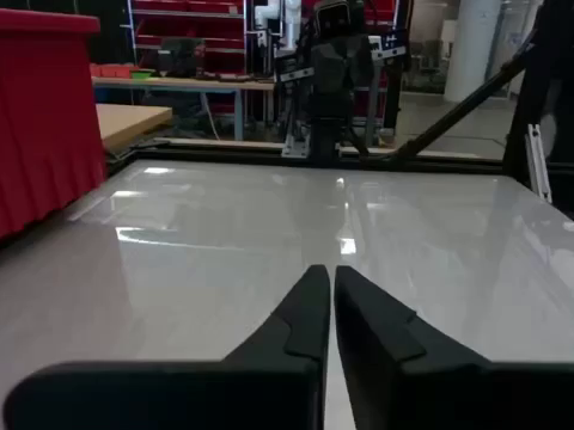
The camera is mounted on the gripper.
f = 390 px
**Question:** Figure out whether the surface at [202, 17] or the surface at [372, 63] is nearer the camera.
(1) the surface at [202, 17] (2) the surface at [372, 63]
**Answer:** 2

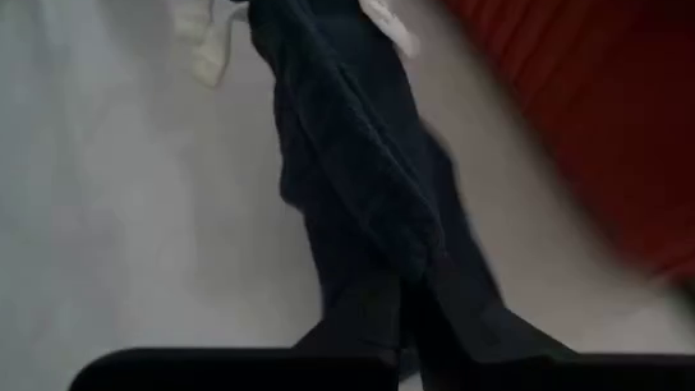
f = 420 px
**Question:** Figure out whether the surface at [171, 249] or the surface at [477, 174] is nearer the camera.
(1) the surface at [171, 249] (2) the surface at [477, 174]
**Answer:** 1

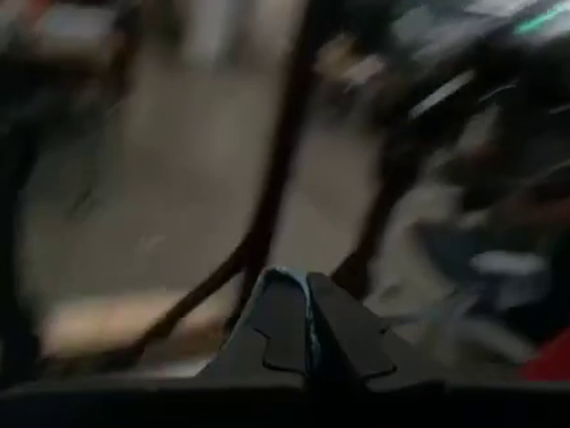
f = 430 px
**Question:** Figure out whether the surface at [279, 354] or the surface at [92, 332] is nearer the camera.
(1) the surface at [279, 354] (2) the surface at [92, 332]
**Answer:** 1

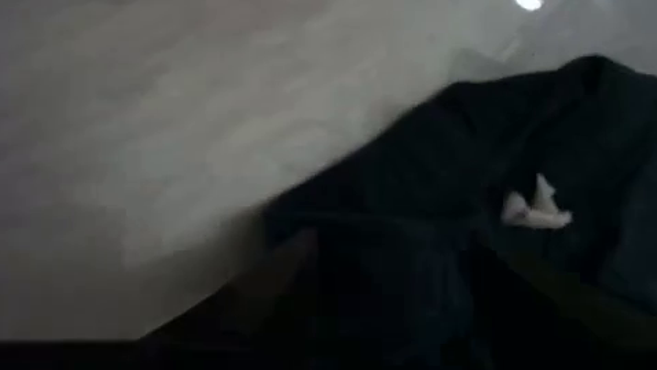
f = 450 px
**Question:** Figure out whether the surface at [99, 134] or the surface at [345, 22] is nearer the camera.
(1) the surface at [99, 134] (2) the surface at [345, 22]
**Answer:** 1

